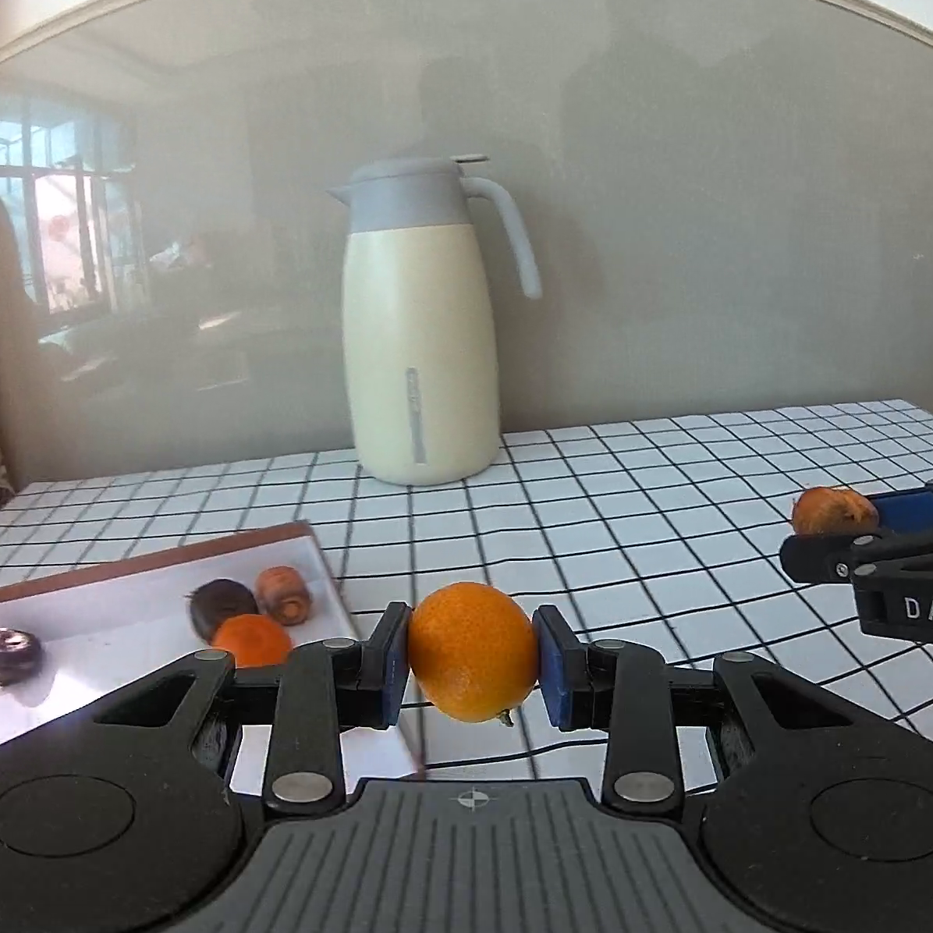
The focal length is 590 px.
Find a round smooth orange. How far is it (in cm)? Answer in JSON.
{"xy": [472, 639], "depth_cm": 12.8}
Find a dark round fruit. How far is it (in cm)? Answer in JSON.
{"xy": [221, 600], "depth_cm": 30.0}
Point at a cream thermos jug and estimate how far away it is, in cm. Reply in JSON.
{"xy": [420, 335], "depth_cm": 44.3}
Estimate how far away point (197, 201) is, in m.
0.50
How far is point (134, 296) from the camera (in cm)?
52.7
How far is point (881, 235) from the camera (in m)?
0.57
